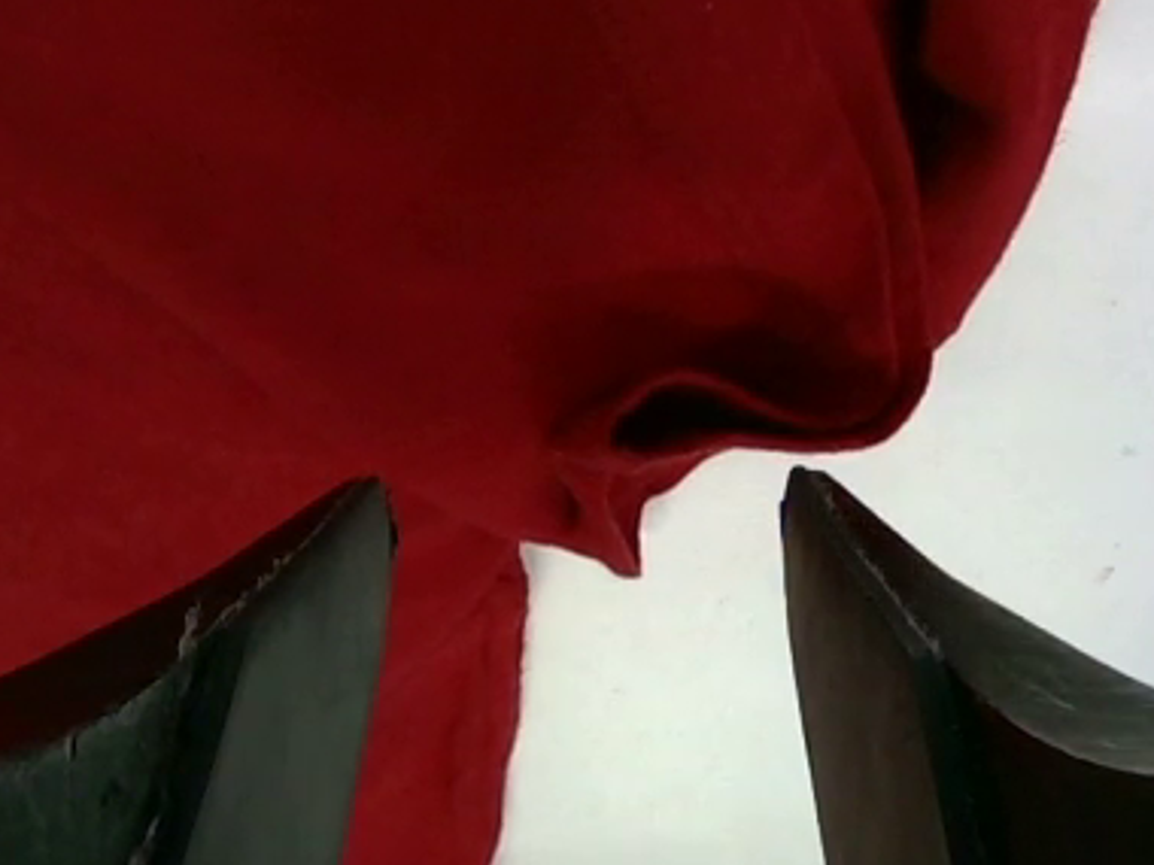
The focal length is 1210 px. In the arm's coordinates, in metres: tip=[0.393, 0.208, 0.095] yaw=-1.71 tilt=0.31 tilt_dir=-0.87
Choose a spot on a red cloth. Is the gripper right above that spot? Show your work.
Red cloth: at (253, 56)
Spot straight below the gripper: (532, 298)
Offset right in the image ≈ -0.034 m
Offset up in the image ≈ 0.045 m
Image right, in the arm's axes = (cos(yaw), sin(yaw)) = (cos(-1.71), sin(-1.71)) = (-0.139, -0.990)
Image up, in the arm's axes = (-sin(yaw), cos(yaw)) = (0.990, -0.139)
Move = offset right × image right + offset up × image up = -0.034 × (-0.139, -0.990) + 0.045 × (0.990, -0.139) = (0.049, 0.027) m
Goal = tip + move = (0.393, 0.208) + (0.049, 0.027) = (0.442, 0.235) m
Length of the move = √(0.049² + 0.027²) = 0.056 m
Lined up (within 0.02 m)? 0.056 ≥ 0.02, so no
